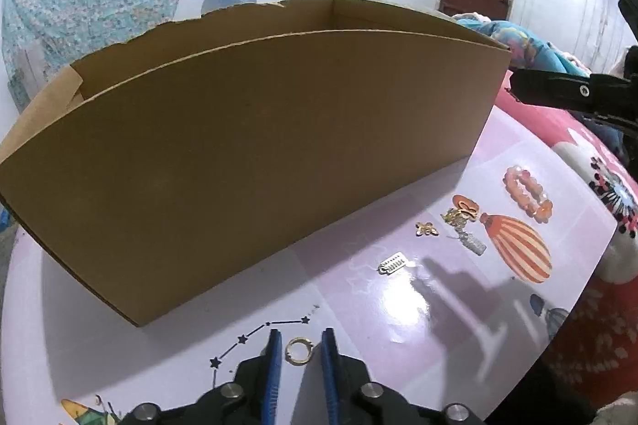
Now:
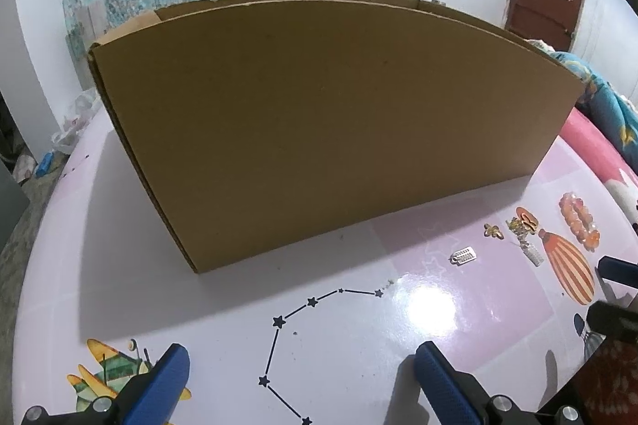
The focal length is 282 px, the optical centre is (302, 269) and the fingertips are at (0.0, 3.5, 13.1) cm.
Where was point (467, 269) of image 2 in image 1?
[398, 276]
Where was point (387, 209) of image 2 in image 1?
[306, 231]
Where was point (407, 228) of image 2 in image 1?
[330, 246]
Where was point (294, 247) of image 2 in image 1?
[221, 286]
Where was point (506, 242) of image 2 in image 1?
[442, 237]
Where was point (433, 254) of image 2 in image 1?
[359, 268]
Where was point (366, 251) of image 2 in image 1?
[289, 279]
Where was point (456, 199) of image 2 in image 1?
[383, 203]
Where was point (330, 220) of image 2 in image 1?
[249, 255]
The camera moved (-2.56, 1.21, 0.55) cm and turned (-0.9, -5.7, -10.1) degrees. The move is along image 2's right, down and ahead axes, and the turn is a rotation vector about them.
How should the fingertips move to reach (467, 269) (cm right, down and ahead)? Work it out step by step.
In image 1: (398, 276)
Lens distortion: too large to triangulate
Depth ≈ 13.7 cm
Right of the camera ≈ 9.2 cm
Down from the camera ≈ 0.0 cm
From the fingertips = (right, down, depth) − fingertips = (9.2, 0.0, 13.7) − (0.0, 3.5, 13.1) = (9.2, -3.5, 0.6) cm
Is that point where the fingertips would close? no
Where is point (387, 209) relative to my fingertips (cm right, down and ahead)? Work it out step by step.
In image 1: (306, 231)
Lens distortion: too large to triangulate
Depth ≈ 15.1 cm
Right of the camera ≈ 4.8 cm
Down from the camera ≈ -3.4 cm
From the fingertips = (right, down, depth) − fingertips = (4.8, -3.4, 15.1) − (0.0, 3.5, 13.1) = (4.8, -6.9, 2.0) cm
Is that point where the fingertips would close? no
